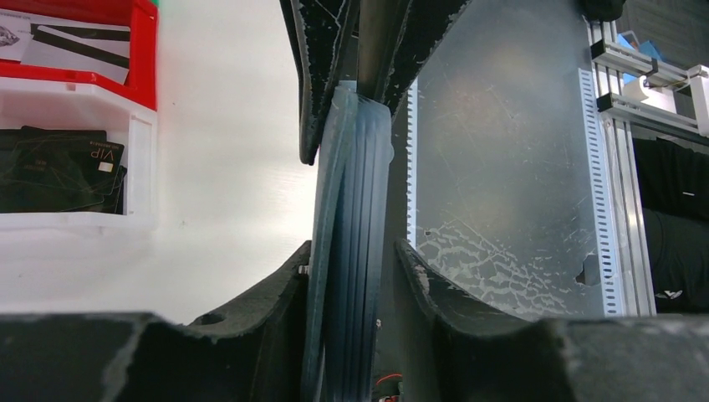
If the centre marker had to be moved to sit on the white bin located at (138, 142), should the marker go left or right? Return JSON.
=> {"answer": "left"}
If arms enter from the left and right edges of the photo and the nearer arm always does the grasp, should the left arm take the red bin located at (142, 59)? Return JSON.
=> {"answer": "yes"}
